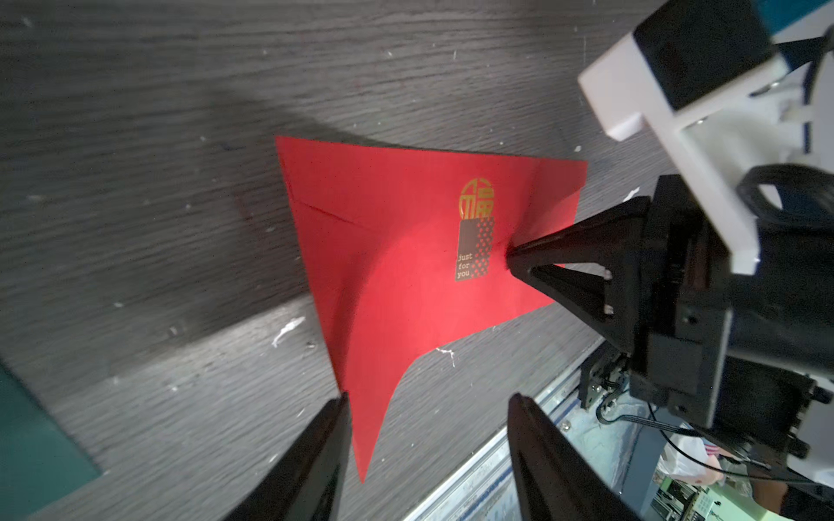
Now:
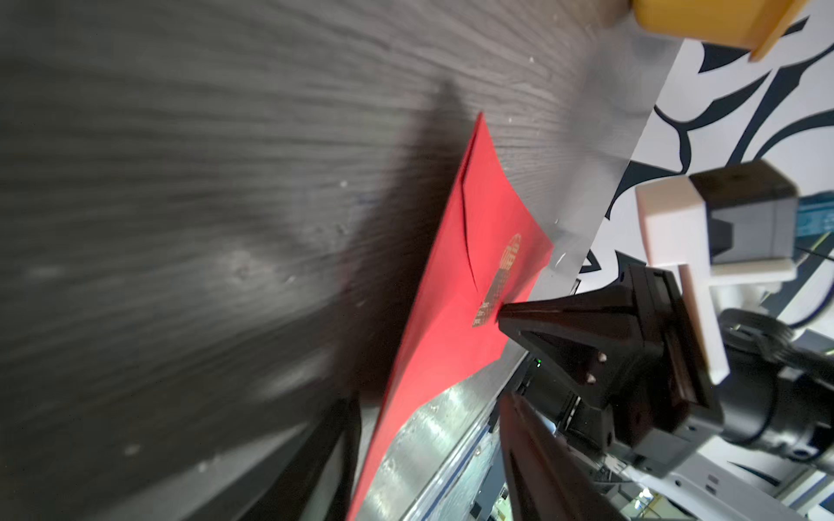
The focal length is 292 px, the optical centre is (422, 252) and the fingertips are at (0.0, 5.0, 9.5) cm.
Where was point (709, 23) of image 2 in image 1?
out of view
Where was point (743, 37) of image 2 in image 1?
out of view
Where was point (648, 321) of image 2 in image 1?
[657, 219]
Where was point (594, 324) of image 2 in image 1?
[592, 236]
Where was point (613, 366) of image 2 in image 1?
[622, 284]
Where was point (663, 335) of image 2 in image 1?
[686, 234]
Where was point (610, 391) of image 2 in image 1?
[637, 322]
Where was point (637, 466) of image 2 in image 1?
[670, 409]
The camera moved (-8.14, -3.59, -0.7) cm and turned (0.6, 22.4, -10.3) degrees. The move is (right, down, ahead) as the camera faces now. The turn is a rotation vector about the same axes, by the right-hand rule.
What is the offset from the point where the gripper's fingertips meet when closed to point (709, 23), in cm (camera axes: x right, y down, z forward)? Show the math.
In image 1: out of view, so can't triangulate
Estimated depth ≈ 14.0 cm
Right of the camera ≈ 13.8 cm
Down from the camera ≈ -10.3 cm
Offset = (right, down, depth) - fingertips = (13.8, -10.3, 14.0) - (0.0, 5.0, 9.5) = (13.8, -15.3, 4.5) cm
Between the fingers? no
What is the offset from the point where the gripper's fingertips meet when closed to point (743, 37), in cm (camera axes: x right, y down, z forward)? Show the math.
In image 1: out of view, so can't triangulate
Estimated depth ≈ 13.7 cm
Right of the camera ≈ 15.2 cm
Down from the camera ≈ -9.5 cm
Offset = (right, down, depth) - fingertips = (15.2, -9.5, 13.7) - (0.0, 5.0, 9.5) = (15.2, -14.5, 4.2) cm
Between the fingers? no
